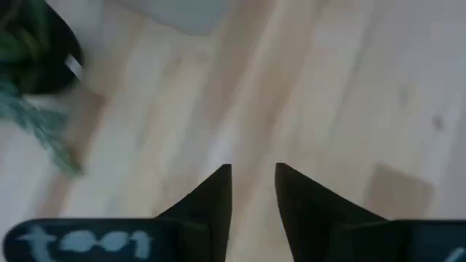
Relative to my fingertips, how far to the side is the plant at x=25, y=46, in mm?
It's 181 millimetres left.
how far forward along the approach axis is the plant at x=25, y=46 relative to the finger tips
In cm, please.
About 10.6 centimetres.
